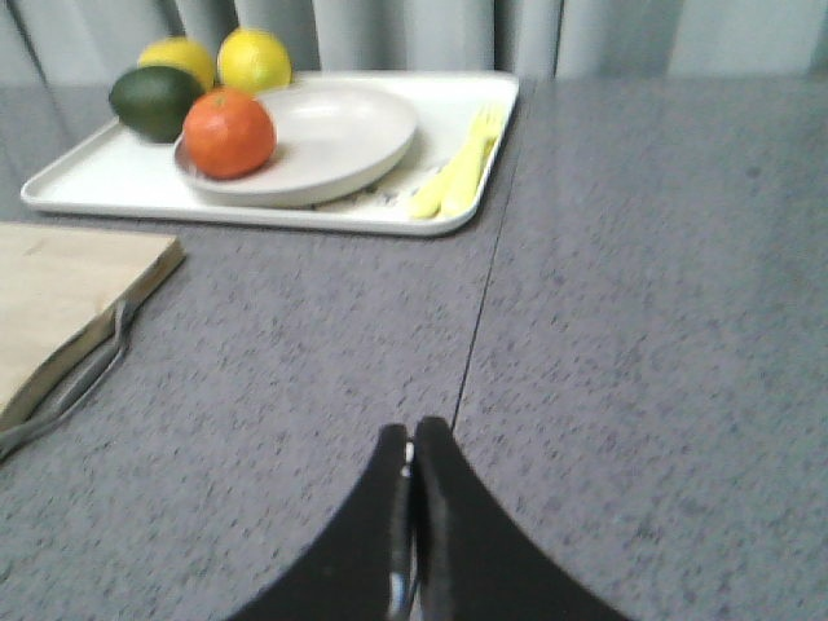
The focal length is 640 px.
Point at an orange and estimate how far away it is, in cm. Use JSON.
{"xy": [228, 128], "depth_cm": 48.8}
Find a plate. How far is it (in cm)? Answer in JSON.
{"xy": [343, 135], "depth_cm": 58.2}
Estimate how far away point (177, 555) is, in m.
0.262
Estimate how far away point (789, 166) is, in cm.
47.2
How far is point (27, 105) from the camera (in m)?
0.712
